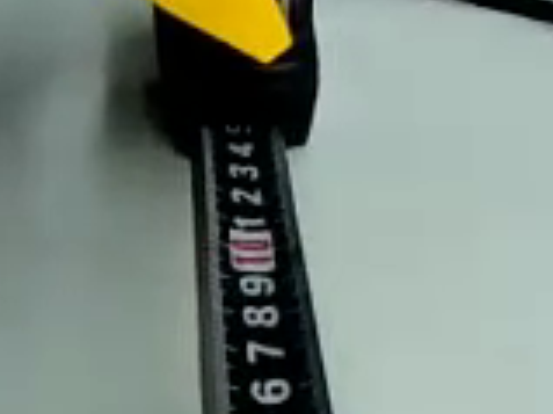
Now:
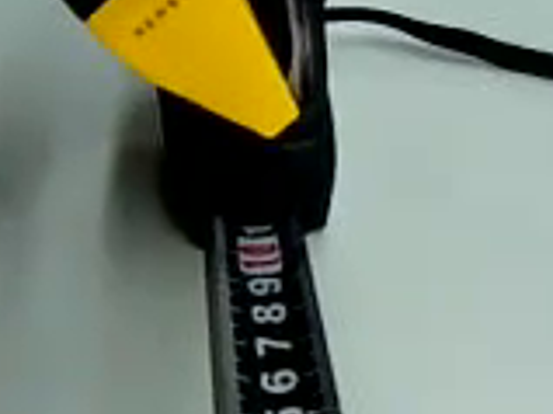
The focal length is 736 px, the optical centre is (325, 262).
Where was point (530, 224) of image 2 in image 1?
[500, 146]
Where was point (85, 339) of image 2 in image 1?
[82, 247]
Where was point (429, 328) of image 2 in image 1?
[407, 236]
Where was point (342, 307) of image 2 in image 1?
[325, 217]
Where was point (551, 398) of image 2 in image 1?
[521, 300]
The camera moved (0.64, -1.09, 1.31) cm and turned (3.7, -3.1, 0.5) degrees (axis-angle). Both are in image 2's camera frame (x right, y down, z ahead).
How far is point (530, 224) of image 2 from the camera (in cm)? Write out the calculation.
In image 1: (500, 146)
Lens distortion: too large to triangulate
Estimated depth ≈ 20.5 cm
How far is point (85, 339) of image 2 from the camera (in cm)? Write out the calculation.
In image 1: (82, 247)
Lens distortion: too large to triangulate
Estimated depth ≈ 18.1 cm
